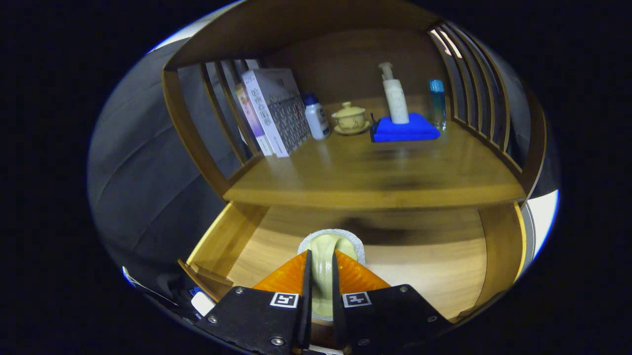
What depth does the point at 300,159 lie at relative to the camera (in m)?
0.32

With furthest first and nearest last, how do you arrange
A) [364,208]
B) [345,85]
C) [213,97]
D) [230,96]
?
[345,85] → [230,96] → [213,97] → [364,208]

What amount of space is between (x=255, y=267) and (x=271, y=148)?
0.32 meters

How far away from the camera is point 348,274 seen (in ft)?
0.30

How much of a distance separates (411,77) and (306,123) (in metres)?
0.34

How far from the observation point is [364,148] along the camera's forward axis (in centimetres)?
28.7

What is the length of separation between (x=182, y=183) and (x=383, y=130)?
0.87 metres

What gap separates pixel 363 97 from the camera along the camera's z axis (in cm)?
37.6

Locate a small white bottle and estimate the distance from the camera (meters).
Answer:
(317,117), 0.335 meters

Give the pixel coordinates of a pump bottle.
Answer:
(396,96)

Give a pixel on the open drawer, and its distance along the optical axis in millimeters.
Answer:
(419, 266), 179 millimeters

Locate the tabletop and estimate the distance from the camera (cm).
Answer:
(375, 196), 18.2 cm

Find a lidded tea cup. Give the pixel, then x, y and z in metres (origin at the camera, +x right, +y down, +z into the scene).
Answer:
[351, 118], at (0.065, -0.163, 0.319)

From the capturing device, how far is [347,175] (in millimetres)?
231

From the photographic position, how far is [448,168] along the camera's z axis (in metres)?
0.18

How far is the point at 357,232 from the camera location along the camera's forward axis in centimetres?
27.3

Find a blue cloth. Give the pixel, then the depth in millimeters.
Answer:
(405, 129), 277 millimeters

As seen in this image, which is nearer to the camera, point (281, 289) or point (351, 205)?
point (281, 289)

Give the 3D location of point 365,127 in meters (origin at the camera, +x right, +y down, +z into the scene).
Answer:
(0.102, -0.149, 0.340)

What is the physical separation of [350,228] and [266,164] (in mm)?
240

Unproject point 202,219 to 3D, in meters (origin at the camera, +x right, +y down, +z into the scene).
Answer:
(-0.647, 0.221, 0.690)

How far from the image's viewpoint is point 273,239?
12.03 inches

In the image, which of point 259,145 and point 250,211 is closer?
point 250,211
